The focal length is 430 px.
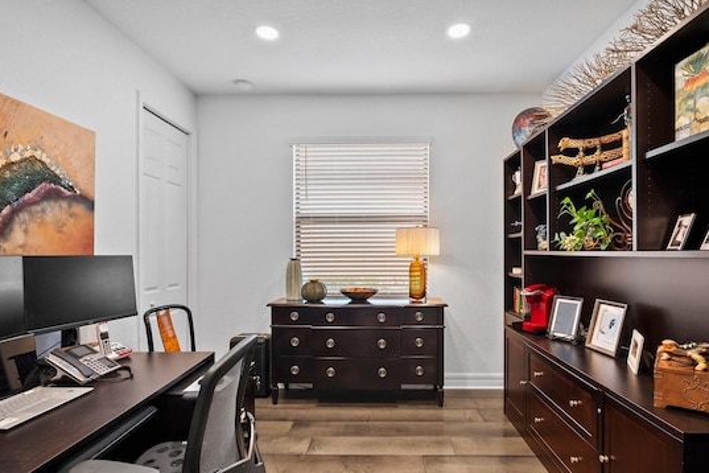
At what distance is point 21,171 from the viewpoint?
7.05 ft

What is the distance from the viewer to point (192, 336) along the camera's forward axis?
287cm

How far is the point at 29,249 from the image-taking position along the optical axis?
218cm

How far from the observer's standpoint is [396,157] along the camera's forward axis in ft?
13.1

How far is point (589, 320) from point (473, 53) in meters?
2.02

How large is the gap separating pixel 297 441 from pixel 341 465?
0.45 metres

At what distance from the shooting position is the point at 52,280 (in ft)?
6.55

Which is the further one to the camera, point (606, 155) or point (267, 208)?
point (267, 208)

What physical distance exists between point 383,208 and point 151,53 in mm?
2189

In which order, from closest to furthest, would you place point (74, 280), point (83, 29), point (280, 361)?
point (74, 280)
point (83, 29)
point (280, 361)

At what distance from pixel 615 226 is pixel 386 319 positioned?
1839 millimetres

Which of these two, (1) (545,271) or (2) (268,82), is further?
(2) (268,82)

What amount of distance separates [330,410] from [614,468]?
217cm

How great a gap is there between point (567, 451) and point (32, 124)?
10.3ft

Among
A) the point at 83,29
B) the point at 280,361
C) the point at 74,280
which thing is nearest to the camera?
the point at 74,280

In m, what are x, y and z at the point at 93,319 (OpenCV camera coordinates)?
(-1.29, 0.41, 2.17)

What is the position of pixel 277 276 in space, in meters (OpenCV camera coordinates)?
(-0.71, 0.38, 4.05)

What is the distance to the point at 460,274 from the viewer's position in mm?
3907

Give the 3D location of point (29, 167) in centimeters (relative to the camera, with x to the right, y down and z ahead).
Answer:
(-160, -34, 220)

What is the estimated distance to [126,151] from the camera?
9.88ft

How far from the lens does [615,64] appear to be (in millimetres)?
2090

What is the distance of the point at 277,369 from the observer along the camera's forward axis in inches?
138
